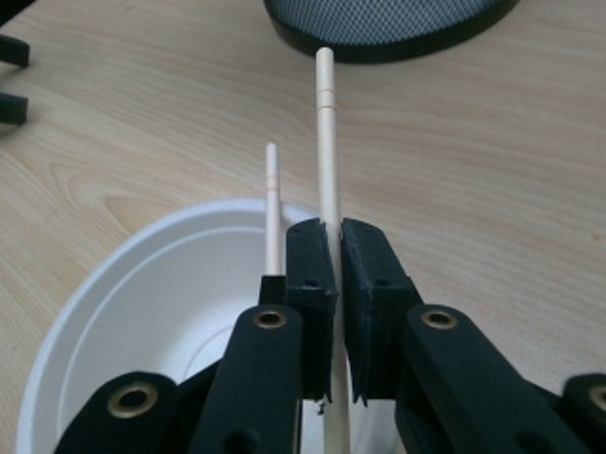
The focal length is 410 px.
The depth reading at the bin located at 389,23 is 24.0 cm.
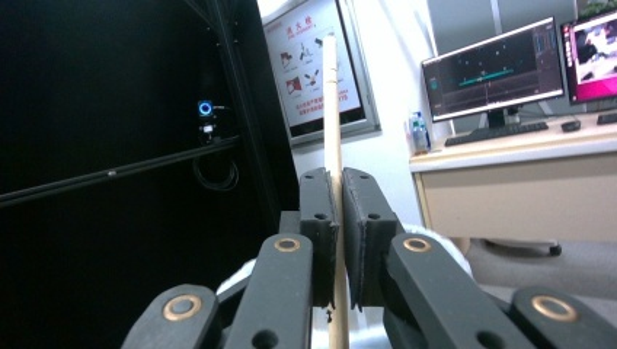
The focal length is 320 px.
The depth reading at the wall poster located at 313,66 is 170.6 cm.
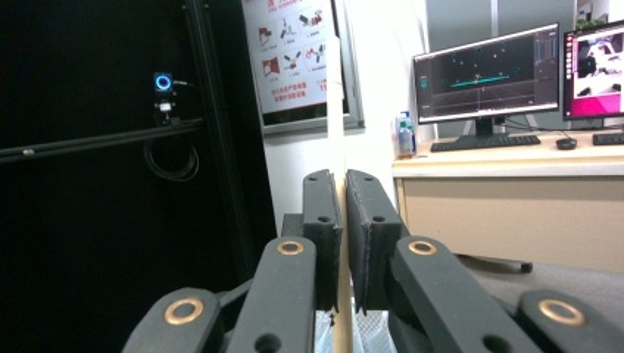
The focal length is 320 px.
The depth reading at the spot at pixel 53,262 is 112.4 cm.
